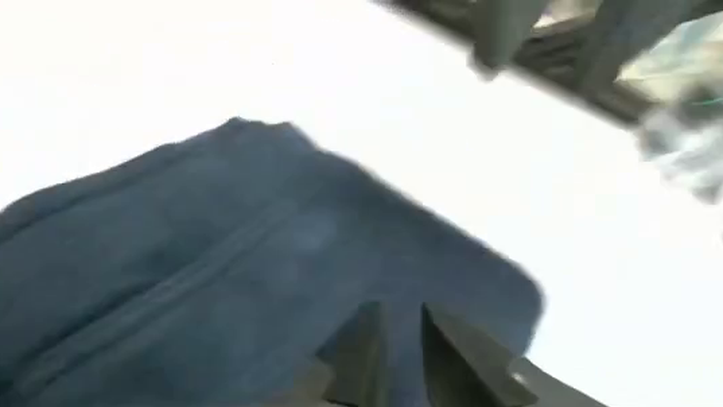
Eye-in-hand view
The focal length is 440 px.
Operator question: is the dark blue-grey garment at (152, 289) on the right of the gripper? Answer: No.
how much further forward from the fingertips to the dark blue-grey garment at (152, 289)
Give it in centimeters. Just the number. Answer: 5.1
